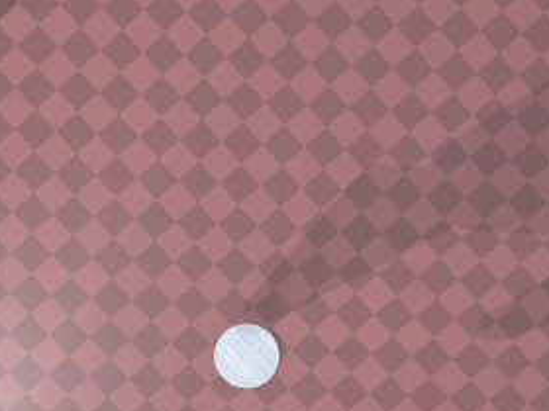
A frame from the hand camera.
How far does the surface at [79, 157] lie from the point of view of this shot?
20.2 centimetres

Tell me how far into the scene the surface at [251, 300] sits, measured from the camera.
20.3 centimetres

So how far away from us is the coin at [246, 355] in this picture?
20.1 centimetres

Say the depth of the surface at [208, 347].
20.3 centimetres

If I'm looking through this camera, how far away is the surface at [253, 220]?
20.3 centimetres

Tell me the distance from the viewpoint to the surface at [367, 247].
20.3 centimetres

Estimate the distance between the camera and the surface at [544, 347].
20.3 centimetres

